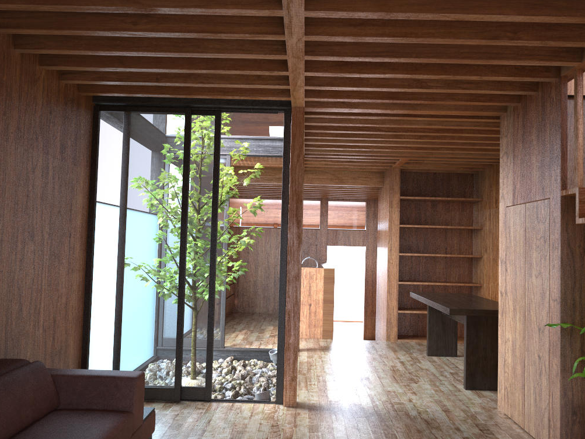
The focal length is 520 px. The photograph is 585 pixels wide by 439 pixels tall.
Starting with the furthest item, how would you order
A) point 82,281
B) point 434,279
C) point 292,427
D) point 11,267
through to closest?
point 434,279 > point 82,281 > point 292,427 > point 11,267

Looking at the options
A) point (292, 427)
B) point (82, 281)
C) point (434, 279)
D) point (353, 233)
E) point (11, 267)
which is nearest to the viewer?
point (11, 267)

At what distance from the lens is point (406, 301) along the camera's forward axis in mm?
7198

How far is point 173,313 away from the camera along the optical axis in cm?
400

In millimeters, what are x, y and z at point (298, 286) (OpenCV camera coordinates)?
(47, 511, 3955)

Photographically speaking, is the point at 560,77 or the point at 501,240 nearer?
the point at 560,77

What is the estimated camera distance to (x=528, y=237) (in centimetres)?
353

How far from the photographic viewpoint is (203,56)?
300cm

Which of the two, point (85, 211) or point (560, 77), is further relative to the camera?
point (85, 211)

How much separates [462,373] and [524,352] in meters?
1.67

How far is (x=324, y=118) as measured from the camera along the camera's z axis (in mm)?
4536

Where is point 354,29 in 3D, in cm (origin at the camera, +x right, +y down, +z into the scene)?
(32, -98, 266)

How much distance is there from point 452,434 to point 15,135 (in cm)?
329

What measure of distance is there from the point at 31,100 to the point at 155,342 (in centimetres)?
194

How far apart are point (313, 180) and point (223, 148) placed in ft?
5.51

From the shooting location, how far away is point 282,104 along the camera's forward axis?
4.03 meters

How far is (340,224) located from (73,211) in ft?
20.3

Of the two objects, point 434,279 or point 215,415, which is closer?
point 215,415

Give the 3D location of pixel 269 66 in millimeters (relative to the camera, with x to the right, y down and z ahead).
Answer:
(-143, -950, 3225)

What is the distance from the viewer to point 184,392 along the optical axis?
158 inches

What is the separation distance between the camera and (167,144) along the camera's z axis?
407 cm

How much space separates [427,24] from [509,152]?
165 centimetres

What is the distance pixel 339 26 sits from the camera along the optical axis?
8.72 feet
